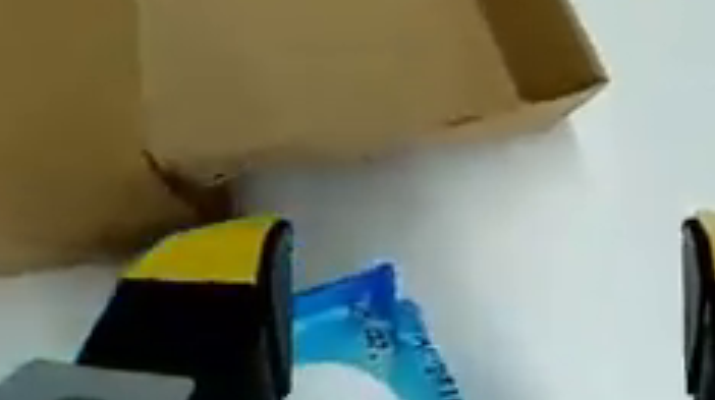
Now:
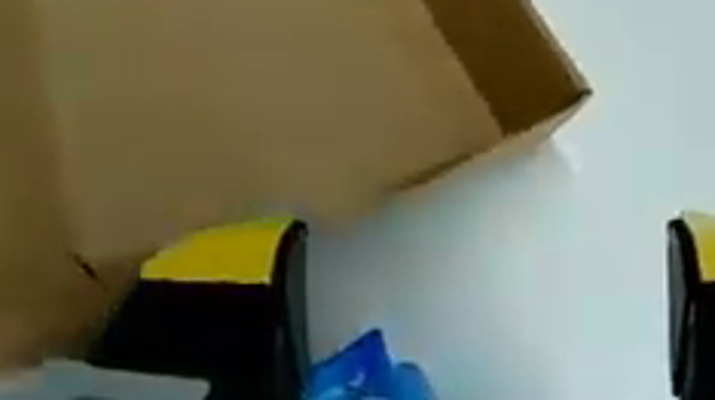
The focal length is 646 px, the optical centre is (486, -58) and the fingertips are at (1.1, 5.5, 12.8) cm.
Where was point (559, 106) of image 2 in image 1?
[577, 87]
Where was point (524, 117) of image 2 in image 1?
[543, 91]
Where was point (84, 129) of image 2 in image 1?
[168, 50]
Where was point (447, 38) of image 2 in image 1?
[485, 14]
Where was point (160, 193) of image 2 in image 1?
[227, 115]
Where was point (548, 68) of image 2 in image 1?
[572, 53]
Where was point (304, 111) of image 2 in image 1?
[355, 58]
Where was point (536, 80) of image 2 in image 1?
[559, 62]
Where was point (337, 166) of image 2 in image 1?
[378, 109]
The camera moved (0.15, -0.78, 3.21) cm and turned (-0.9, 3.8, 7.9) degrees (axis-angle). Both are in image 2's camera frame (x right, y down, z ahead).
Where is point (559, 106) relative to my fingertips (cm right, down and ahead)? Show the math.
In image 1: (577, 87)
Lens distortion: small
With the camera's turn undone = (577, 87) rotated by (0.9, -3.8, -7.9) degrees = (552, 65)
Parallax in y = 65 − 106 = -41 px
Pixels from centre = 65 − (-58) = 123 px
Depth = (focal length × move down − pixels from centre × move ahead) / parallax = (646 × (-0.78) − 123 × 3.21) / (-41) = (-503.88 − 394.83) / (-41) = -898.71 / (-41) = 21.9 cm
Right of the camera ≈ 2.6 cm
Down from the camera ≈ 5.7 cm
Offset = (right, down, depth) − fingertips = (2.6, 5.7, 21.9) − (1.1, 5.5, 12.8) = (1.5, 0.2, 9.1) cm
Is that point where the fingertips would close? no
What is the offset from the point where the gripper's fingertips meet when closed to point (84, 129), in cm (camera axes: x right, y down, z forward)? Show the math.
In image 1: (168, 50)
Lens distortion: too large to triangulate
Estimated depth ≈ 14.4 cm
Right of the camera ≈ -10.8 cm
Down from the camera ≈ 5.1 cm
Offset = (right, down, depth) − fingertips = (-10.8, 5.1, 14.4) − (1.1, 5.5, 12.8) = (-11.9, -0.4, 1.6) cm
Is that point where the fingertips would close? no
